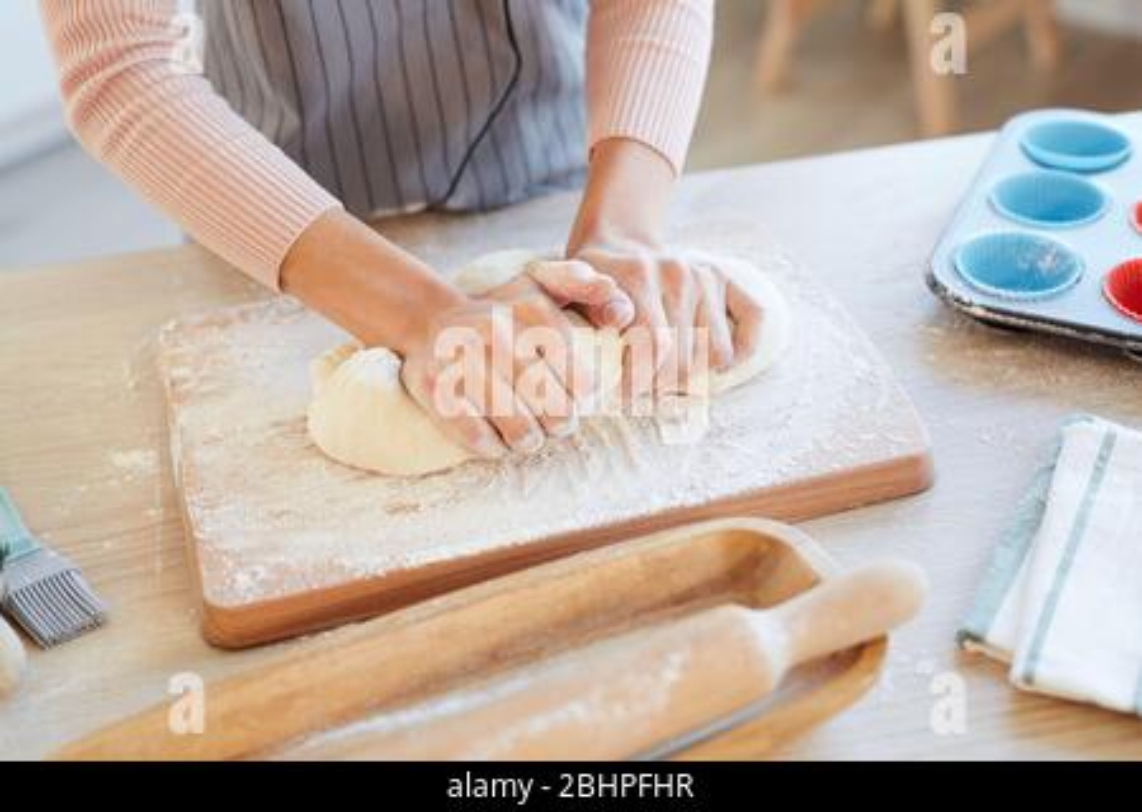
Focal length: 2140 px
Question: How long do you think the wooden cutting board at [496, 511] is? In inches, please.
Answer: In real life, the wooden cutting board at [496, 511] is about 14.2 in long.

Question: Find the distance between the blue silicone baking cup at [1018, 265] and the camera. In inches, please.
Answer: In this image, the depth of the blue silicone baking cup at [1018, 265] is roughly 44.9 in.

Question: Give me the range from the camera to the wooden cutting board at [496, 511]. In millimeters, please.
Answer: The camera is separated from the wooden cutting board at [496, 511] by 1027 mm.

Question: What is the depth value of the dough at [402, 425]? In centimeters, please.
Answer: The range from the camera to the dough at [402, 425] is 105.3 cm.

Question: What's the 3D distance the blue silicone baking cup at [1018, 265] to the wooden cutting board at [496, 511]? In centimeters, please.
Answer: From the blue silicone baking cup at [1018, 265] to the wooden cutting board at [496, 511] it is 32.4 cm.

